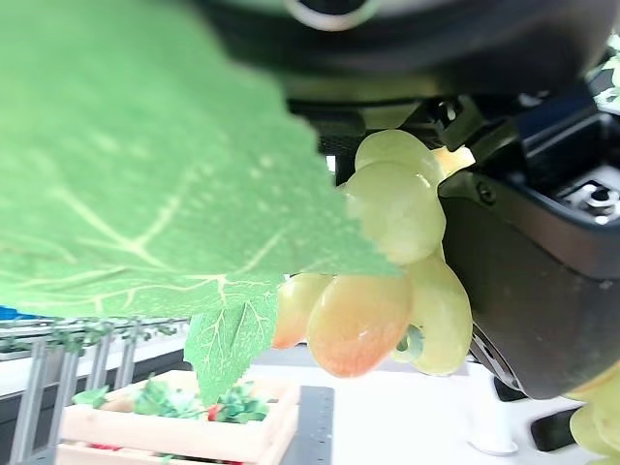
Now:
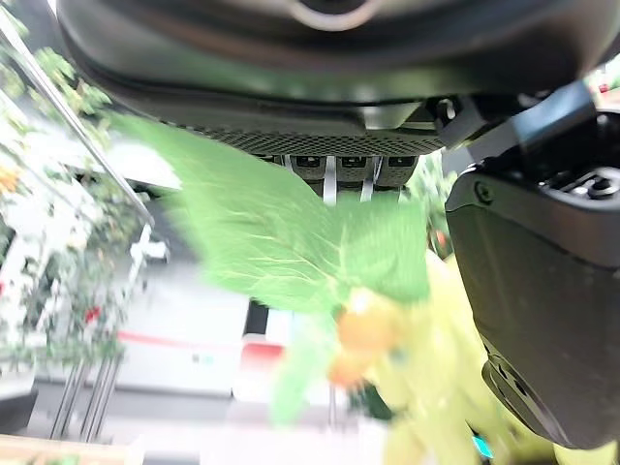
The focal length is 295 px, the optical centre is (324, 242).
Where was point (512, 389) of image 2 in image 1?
on the gripper
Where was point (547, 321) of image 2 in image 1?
on the gripper
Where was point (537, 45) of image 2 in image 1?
on the gripper
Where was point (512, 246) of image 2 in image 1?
on the gripper
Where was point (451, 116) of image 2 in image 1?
on the gripper
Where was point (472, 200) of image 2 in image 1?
on the gripper
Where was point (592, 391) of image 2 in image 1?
on the gripper
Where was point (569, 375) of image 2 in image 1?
on the gripper
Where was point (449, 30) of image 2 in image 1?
on the gripper
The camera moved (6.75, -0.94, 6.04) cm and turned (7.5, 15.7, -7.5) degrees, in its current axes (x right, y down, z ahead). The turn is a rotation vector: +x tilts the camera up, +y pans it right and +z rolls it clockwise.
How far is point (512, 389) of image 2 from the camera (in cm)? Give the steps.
Match in image 1: it moves with the camera, so can't triangulate
Estimated depth ≈ 9.4 cm
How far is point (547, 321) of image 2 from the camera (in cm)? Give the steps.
Match in image 1: it moves with the camera, so can't triangulate
Estimated depth ≈ 6.6 cm
